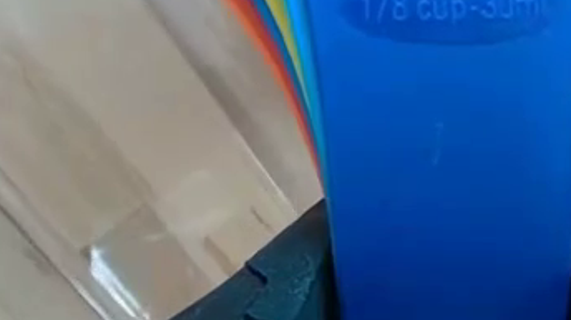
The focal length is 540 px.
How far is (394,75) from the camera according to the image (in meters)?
0.07

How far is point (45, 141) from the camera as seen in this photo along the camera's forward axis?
0.20 m

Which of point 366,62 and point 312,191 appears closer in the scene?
point 366,62

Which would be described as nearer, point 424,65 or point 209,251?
point 424,65

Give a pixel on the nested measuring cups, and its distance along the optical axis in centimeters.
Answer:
(439,75), 6.5 centimeters

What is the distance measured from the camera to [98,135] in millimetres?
195

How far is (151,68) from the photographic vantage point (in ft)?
0.60

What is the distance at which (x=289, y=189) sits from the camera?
0.626 ft

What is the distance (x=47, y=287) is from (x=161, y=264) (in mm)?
46

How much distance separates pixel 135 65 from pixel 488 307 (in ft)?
0.47

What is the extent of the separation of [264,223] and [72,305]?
85 mm

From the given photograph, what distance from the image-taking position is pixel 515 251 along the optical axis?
70 millimetres

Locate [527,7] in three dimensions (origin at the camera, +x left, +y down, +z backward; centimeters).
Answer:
(-3.0, -1.9, -6.2)

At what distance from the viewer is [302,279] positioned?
0.07 metres

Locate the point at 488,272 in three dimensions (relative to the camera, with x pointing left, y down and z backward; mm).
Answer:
(-28, 16, -72)

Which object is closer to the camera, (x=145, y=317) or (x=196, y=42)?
(x=196, y=42)

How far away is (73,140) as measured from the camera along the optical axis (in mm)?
197
